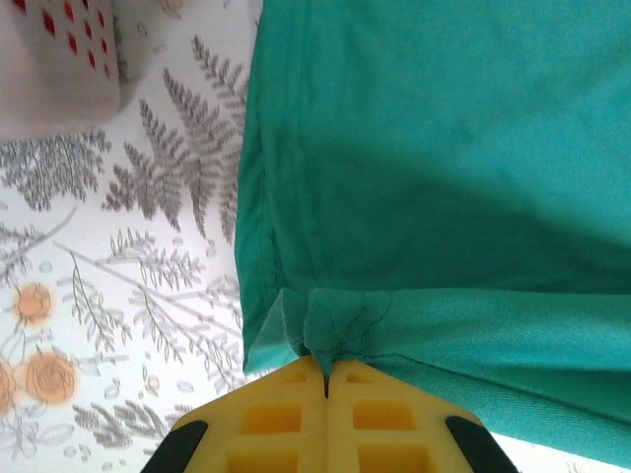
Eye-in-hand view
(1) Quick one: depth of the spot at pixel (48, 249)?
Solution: 0.189 meters.
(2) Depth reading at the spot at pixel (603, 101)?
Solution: 0.151 meters.
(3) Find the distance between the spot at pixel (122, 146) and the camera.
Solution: 0.179 meters.
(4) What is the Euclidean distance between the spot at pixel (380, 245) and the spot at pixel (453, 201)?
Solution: 0.036 meters.
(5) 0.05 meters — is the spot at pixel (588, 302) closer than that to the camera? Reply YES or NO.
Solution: NO.
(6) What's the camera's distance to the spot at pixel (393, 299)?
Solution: 0.126 meters.
